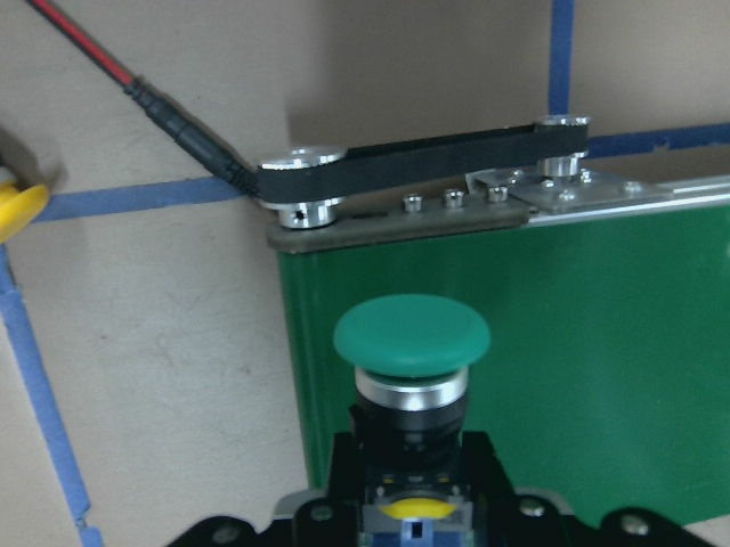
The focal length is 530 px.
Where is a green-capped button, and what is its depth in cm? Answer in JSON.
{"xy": [396, 335], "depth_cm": 12.8}
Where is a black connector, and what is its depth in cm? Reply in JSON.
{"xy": [163, 113], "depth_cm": 19.9}
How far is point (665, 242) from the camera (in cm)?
18.3
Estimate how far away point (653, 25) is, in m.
0.228
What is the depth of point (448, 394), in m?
0.127
